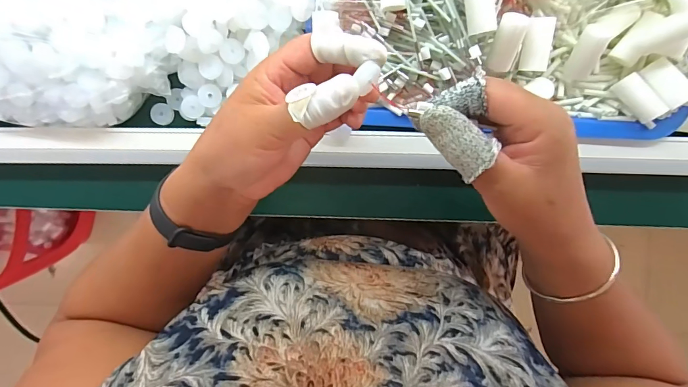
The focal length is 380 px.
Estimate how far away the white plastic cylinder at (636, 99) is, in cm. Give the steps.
Opposite edges: (620, 80), (656, 119)
True span ~ 4.5 cm
Apparent span = sqrt((656 - 620)**2 + (119 - 80)**2) = 53 px
Depth = focal length * true span / apparent span = 380 * 4.5 / 53 = 32.3 cm
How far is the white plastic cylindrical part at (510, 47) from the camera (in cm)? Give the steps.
Opposite edges: (518, 13), (496, 74)
True span ~ 5.1 cm
Apparent span = sqrt((518 - 496)**2 + (74 - 13)**2) = 65 px
Depth = focal length * true span / apparent span = 380 * 5.1 / 65 = 29.8 cm
